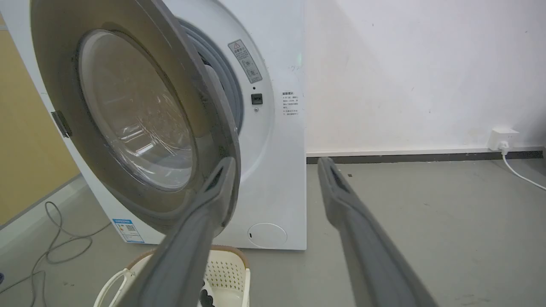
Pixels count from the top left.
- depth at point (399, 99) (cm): 86.5
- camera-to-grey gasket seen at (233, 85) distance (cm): 41.8
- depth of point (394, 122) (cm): 91.3
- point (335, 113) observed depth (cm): 91.9
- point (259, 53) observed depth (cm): 38.1
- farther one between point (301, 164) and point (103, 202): point (103, 202)
